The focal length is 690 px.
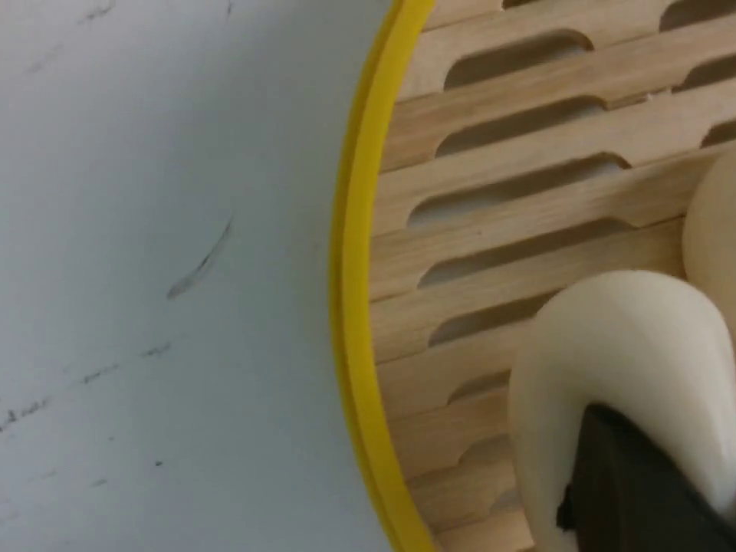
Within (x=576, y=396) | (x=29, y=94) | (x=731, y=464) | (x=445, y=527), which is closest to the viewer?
(x=731, y=464)

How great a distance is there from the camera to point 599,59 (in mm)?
168

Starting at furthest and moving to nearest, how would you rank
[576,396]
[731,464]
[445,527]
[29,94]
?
[29,94]
[445,527]
[576,396]
[731,464]

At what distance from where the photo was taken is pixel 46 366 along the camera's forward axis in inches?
7.43

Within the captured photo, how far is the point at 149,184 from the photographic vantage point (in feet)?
0.62

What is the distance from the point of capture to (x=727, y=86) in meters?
0.17

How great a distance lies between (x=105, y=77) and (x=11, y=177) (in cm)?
3.7

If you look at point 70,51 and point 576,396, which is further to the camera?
point 70,51

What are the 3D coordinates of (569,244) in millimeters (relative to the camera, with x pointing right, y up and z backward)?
(48, 8, -166)

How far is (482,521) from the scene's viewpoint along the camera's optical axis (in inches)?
6.43

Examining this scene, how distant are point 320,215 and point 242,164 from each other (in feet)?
0.08

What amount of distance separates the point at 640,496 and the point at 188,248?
5.38 inches

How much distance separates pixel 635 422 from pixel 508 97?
0.09 metres

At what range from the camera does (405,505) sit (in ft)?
0.43

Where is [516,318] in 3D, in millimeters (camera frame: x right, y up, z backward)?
(35, -10, -164)

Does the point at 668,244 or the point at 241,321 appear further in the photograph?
the point at 241,321

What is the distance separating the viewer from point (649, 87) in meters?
0.17

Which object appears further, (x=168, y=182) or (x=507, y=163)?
(x=168, y=182)

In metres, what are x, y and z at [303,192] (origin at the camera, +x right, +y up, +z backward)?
(-0.018, 0.023, -0.192)

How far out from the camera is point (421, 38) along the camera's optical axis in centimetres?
16.2

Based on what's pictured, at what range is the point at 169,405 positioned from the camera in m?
0.19

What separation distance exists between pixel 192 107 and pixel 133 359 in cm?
7.1

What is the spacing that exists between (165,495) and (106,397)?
31 mm
